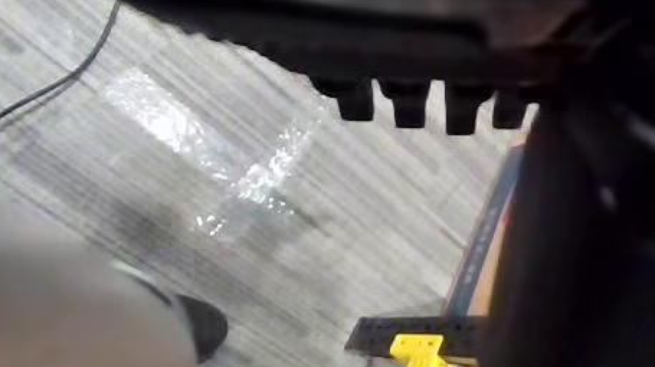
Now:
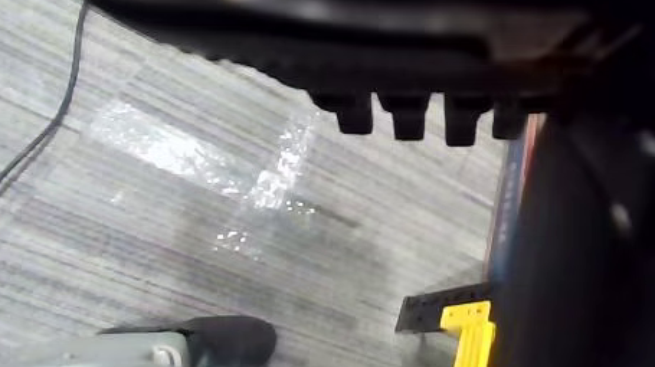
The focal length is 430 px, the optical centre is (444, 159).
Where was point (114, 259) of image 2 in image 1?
[95, 218]
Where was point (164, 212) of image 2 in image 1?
[154, 183]
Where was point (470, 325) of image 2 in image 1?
[418, 356]
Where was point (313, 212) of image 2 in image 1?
[292, 214]
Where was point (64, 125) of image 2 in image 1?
[80, 81]
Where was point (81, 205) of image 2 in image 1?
[77, 159]
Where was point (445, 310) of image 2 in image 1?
[398, 337]
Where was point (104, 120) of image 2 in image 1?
[120, 84]
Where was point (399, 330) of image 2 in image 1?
[348, 348]
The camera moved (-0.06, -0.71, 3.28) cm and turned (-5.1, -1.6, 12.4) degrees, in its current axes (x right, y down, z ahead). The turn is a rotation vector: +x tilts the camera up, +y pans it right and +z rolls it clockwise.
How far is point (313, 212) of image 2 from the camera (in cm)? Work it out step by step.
Match in image 1: (292, 214)
Lens distortion: small
Without the rotation = (292, 214) rotated by (5.1, 1.6, -12.4) degrees = (318, 205)
Disparity in y = 205 - 212 = -7 px, too small to triangulate
Estimated depth ≈ 62.2 cm
